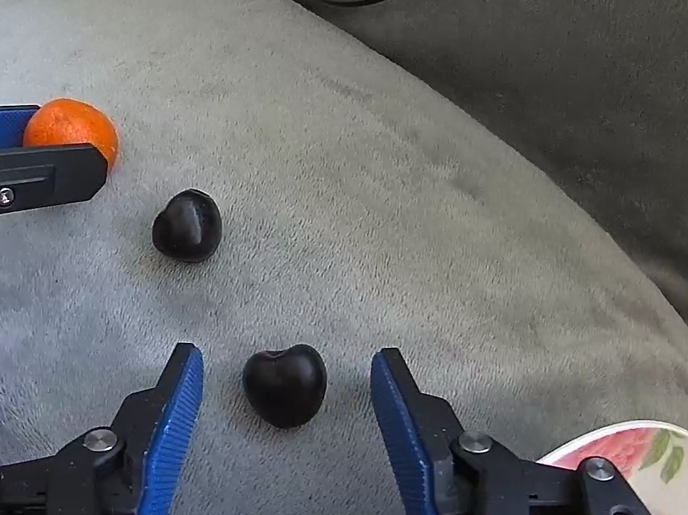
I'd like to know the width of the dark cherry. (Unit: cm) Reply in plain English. The dark cherry: about 2 cm.
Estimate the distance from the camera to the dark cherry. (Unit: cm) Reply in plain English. 11 cm from the camera.
